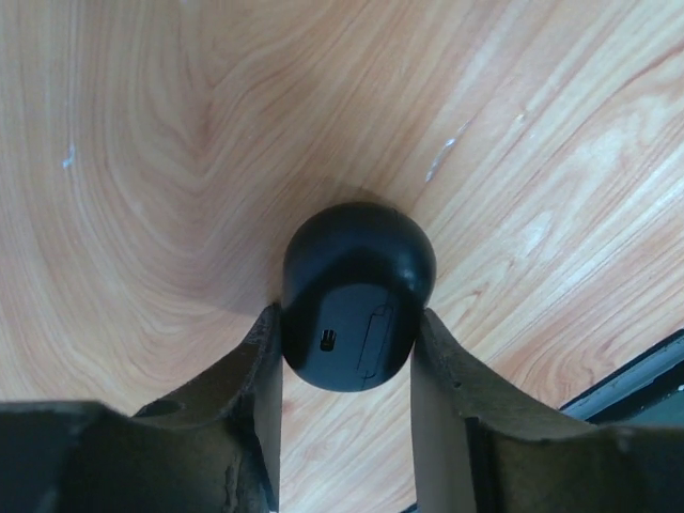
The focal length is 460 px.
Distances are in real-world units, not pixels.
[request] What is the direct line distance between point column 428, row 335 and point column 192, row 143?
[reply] Around 73 mm.
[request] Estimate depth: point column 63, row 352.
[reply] Around 165 mm.
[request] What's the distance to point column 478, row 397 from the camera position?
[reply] Around 78 mm.
